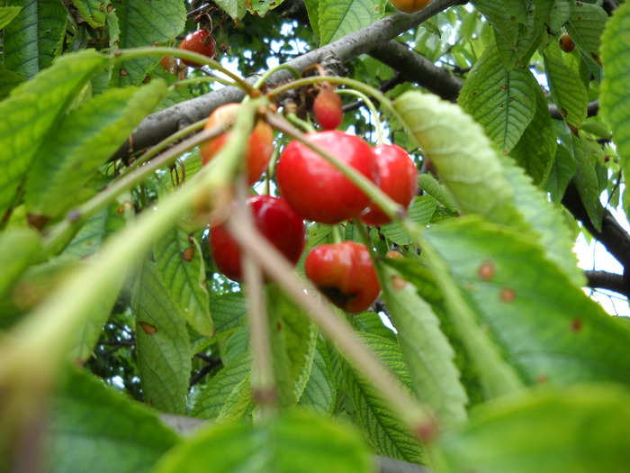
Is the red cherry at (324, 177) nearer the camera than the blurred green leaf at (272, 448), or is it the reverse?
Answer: The blurred green leaf.
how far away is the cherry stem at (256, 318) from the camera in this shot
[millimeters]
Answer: 125 mm.
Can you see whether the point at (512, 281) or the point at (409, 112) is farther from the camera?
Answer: The point at (409, 112).
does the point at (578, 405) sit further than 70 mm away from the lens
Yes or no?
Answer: Yes.
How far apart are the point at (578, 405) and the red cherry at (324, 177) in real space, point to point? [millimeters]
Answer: 72 mm.
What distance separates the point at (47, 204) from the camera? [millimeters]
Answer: 158 mm.
